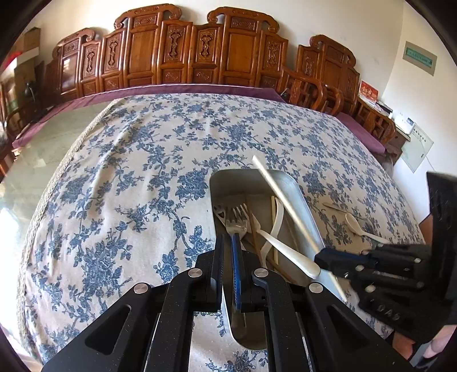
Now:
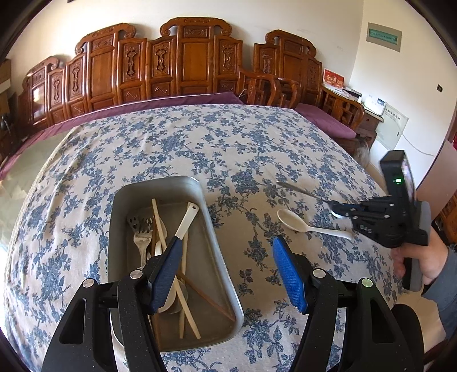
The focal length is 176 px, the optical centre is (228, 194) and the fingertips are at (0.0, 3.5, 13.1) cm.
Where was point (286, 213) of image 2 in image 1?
[350, 217]
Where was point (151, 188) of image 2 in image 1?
[242, 177]
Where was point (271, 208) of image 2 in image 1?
[336, 211]
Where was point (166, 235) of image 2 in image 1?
[260, 227]
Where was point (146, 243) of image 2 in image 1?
[241, 233]
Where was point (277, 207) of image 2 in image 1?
[340, 211]
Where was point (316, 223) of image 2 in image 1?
[366, 229]
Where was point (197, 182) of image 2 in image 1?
[292, 179]
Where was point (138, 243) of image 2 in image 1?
[231, 233]
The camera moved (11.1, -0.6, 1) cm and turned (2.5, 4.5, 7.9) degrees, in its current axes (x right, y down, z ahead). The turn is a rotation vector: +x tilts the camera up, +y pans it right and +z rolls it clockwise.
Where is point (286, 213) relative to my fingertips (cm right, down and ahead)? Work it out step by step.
Same point in image 1: (350, 217)
Lens distortion: too large to triangulate
Estimated depth ≈ 26.1 cm
Right of the camera ≈ 9.0 cm
Down from the camera ≈ 3.0 cm
From the fingertips = (right, down, depth) − fingertips = (9.0, 3.0, 26.1) − (0.0, 3.5, 13.1) = (9.0, -0.5, 13.0) cm
Would closing now pinch that exact spot? no
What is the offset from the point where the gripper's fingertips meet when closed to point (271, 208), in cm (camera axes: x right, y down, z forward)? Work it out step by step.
Same point in image 1: (336, 211)
Lens distortion: too large to triangulate
Estimated depth ≈ 28.9 cm
Right of the camera ≈ 7.3 cm
Down from the camera ≈ 2.2 cm
From the fingertips = (right, down, depth) − fingertips = (7.3, 2.2, 28.9) − (0.0, 3.5, 13.1) = (7.3, -1.3, 15.8) cm
Would closing now pinch that exact spot? no
